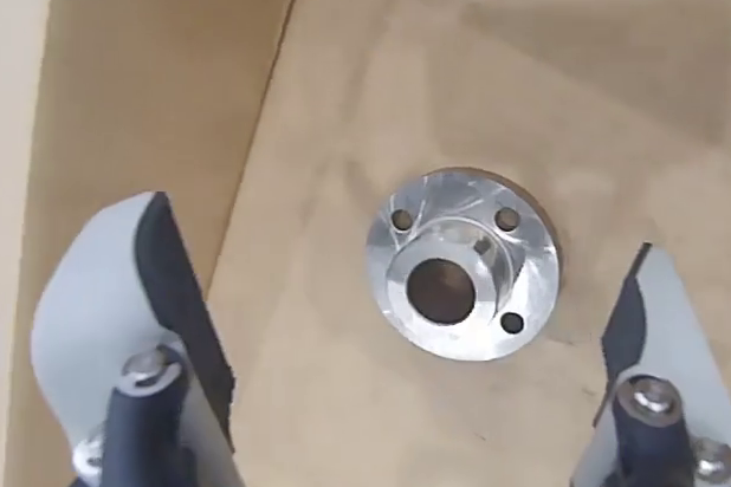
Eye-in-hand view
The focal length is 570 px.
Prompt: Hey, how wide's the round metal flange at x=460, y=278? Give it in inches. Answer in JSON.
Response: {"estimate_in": 2.2}

